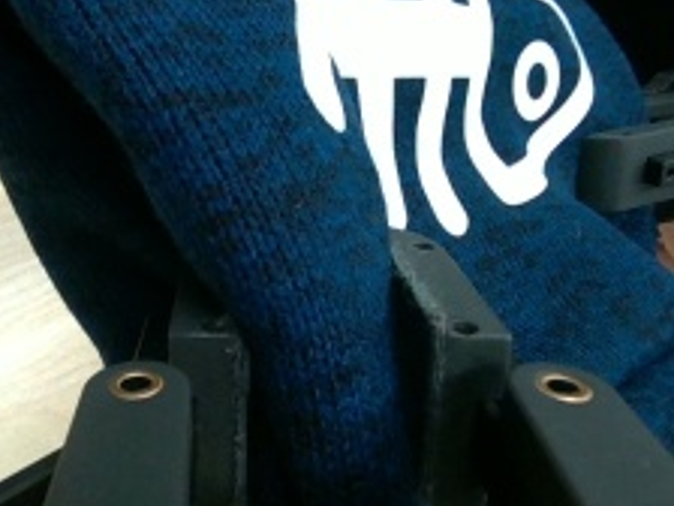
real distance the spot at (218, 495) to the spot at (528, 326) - 3.2 inches
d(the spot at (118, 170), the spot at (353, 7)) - 2.0 inches
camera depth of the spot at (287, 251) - 3.0 inches
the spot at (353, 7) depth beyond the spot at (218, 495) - 1.4 inches
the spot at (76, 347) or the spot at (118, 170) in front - the spot at (118, 170)
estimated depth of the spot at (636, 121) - 9.1 inches
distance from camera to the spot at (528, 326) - 5.4 inches
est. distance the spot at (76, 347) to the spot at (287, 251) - 8.1 inches
